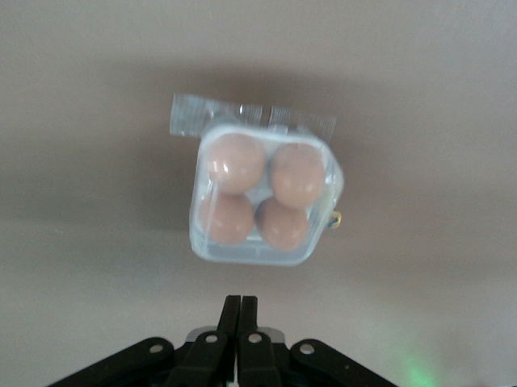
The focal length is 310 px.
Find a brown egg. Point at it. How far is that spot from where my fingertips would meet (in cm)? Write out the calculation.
Where the fingertips would meet: at (241, 315), depth ≈ 16.4 cm
Brown egg: at (283, 226), depth ≈ 24.5 cm
Forward = object depth - fingertip depth = 24.5 - 16.4 = 8.1 cm
Right of the fingertips ≈ 2.8 cm
Down from the fingertips ≈ -3.9 cm
Straight-line distance = sqrt(forward^2 + right^2 + down^2) = sqrt(8.1^2 + 2.8^2 + (-3.9)^2) = 9.4 cm
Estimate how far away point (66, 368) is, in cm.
36.9
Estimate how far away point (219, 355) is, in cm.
10.9
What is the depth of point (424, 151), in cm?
29.6
